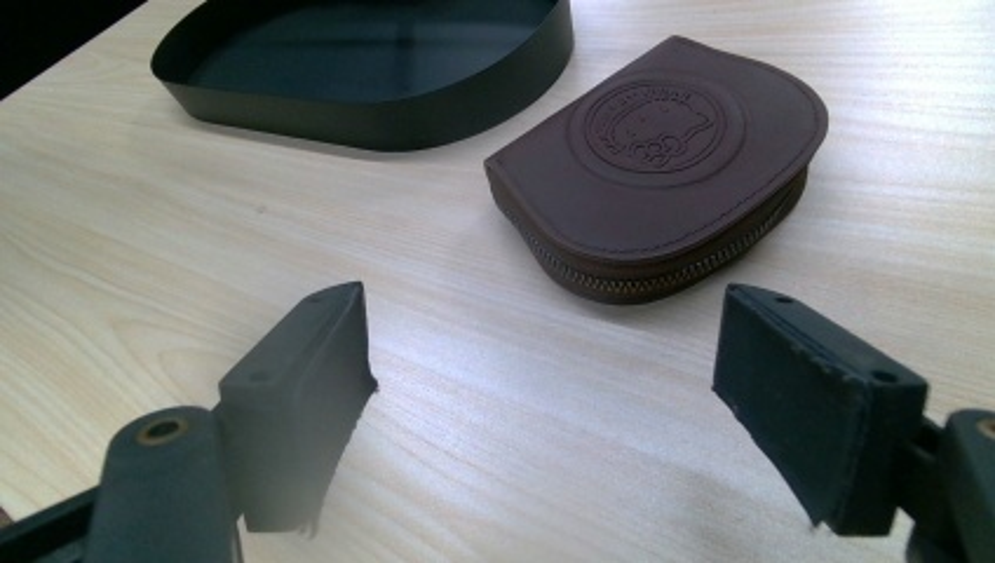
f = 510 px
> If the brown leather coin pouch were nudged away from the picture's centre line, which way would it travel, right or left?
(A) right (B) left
A
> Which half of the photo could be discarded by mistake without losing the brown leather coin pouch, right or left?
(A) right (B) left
B
